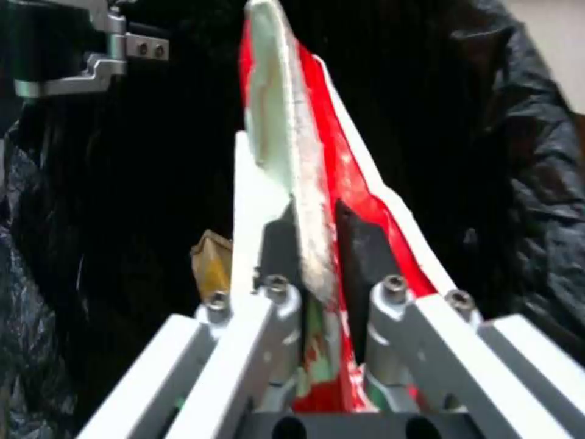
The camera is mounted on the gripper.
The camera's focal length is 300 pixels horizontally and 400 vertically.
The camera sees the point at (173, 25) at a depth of 0.194 meters.
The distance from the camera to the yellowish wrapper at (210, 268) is 0.231 meters.
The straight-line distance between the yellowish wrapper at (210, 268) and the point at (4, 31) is 0.149 meters.
